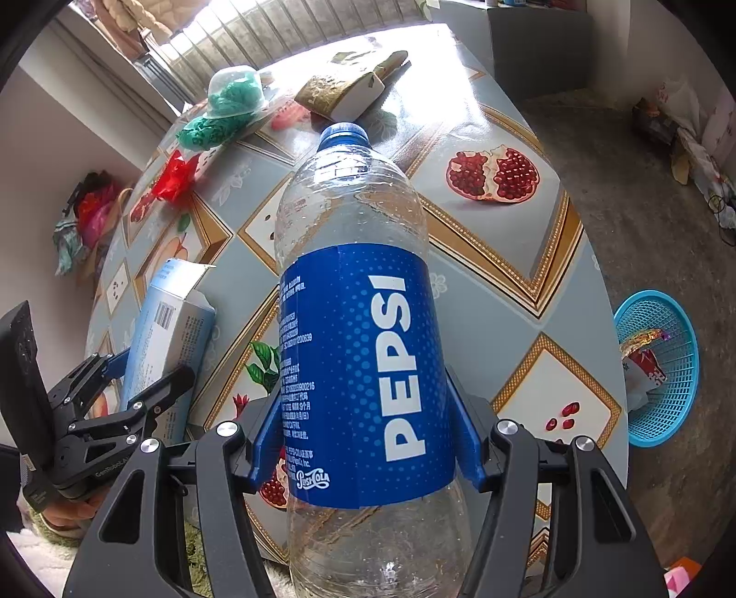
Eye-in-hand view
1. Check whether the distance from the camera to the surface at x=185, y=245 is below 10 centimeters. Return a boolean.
false
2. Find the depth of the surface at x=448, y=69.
I'd estimate 20.0 centimeters.
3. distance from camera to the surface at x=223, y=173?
24.9 centimeters, roughly.
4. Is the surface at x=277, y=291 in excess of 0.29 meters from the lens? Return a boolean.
false
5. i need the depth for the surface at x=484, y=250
It's 13.8 centimeters away.
